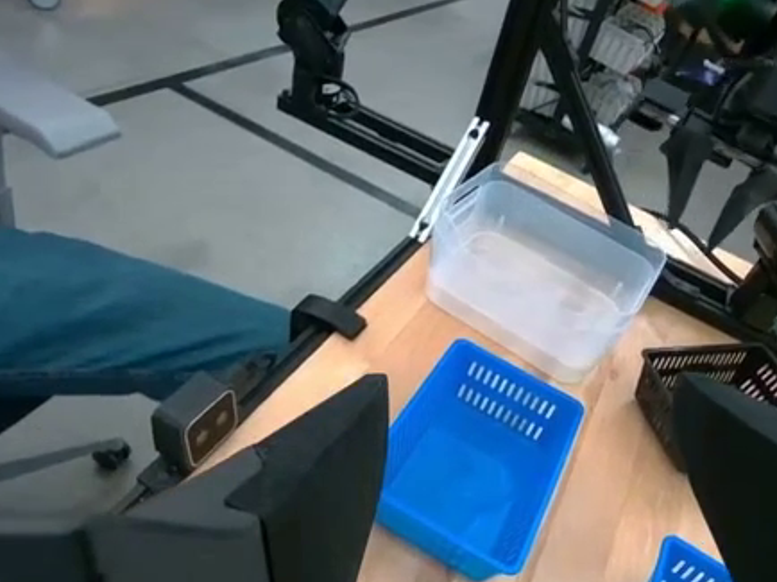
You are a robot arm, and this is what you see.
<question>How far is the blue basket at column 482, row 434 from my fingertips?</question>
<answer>around 0.356 m</answer>
